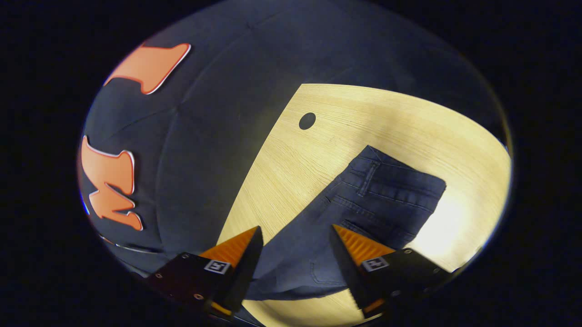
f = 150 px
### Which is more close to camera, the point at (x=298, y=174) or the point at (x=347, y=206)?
The point at (x=347, y=206), by the look of it.

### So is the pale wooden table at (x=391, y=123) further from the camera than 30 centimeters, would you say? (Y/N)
N

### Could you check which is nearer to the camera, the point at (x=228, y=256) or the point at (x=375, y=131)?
Should be the point at (x=228, y=256).

